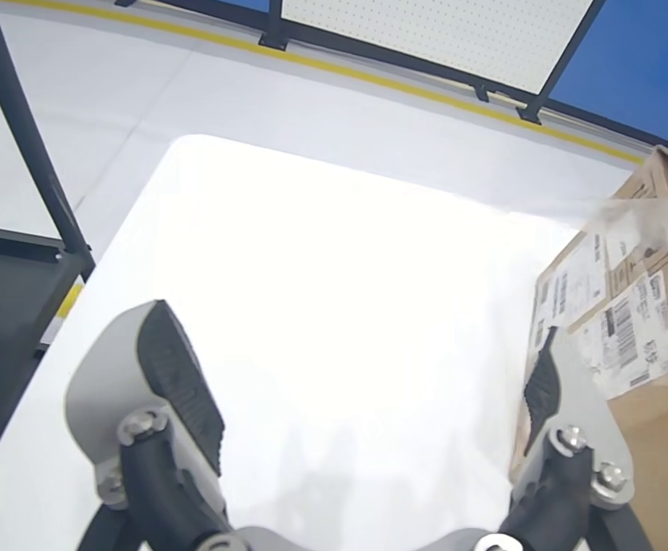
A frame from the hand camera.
Give the depth of point 305,515 relative to the camera. (in millimetres) -> The range from the camera to point 305,515 is 224 millimeters.
What's the depth of point 148,228 in this frame in millimetres? -> The distance from the camera to point 148,228 is 346 millimeters.
Okay, point 21,349 versus point 363,455: which one's closer to the camera? -> Of the two, point 21,349 and point 363,455, the one nearest the camera is point 363,455.
Which has more distance from the camera: point 603,170 or point 424,536? -> Of point 424,536 and point 603,170, the camera is farther from point 603,170.
